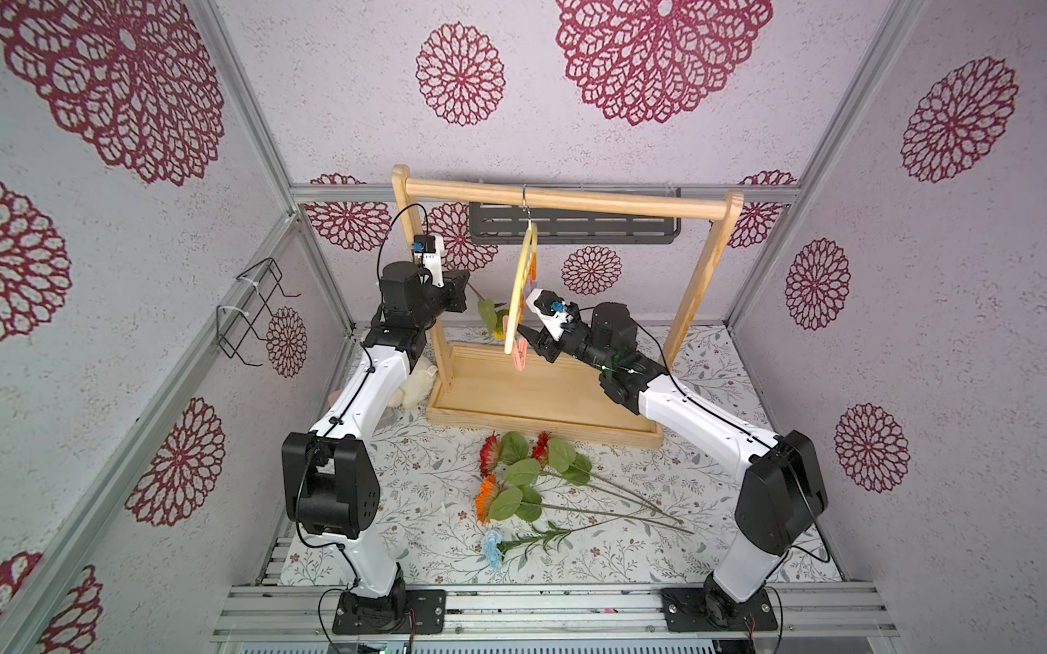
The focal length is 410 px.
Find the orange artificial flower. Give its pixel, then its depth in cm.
(494, 502), 81.8 cm
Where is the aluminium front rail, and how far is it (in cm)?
(807, 610), 77.5 cm
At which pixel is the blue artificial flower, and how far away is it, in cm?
(493, 546), 78.8 cm
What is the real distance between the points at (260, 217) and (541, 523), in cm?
89.2
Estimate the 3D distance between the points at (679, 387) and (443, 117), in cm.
71.2
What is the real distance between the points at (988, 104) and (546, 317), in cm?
71.0
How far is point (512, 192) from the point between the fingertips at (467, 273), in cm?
23.6
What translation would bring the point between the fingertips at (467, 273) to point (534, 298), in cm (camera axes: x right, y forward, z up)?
13.2, -19.0, -8.2
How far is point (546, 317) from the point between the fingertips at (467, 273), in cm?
26.2
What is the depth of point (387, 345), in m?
0.619
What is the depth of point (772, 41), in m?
0.745
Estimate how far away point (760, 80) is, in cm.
79.3
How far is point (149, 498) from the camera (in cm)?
61.2
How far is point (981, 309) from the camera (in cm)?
60.1
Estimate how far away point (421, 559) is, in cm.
81.8
